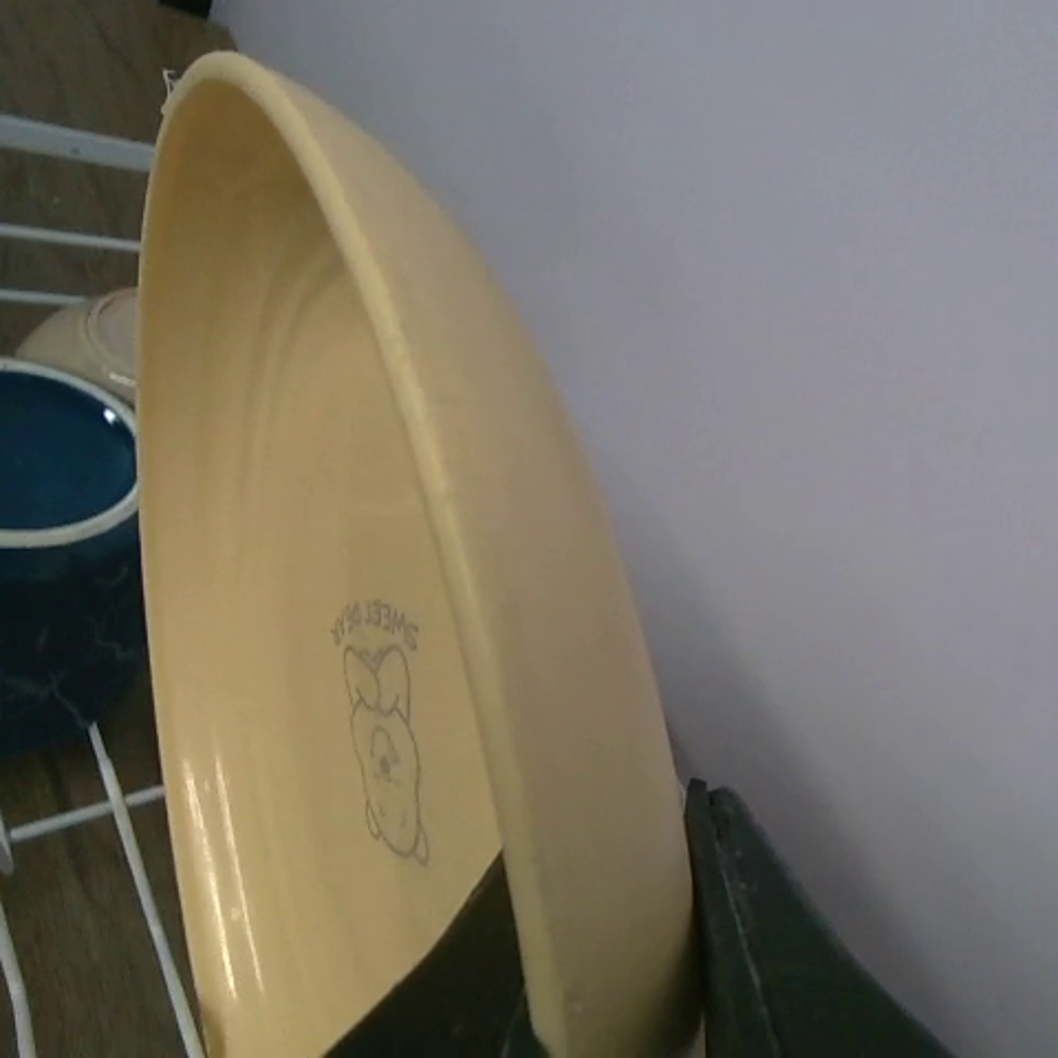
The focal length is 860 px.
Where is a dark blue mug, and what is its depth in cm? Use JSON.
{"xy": [31, 545], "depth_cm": 21.6}
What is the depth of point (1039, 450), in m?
0.246
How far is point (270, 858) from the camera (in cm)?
19.5
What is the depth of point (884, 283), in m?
0.277
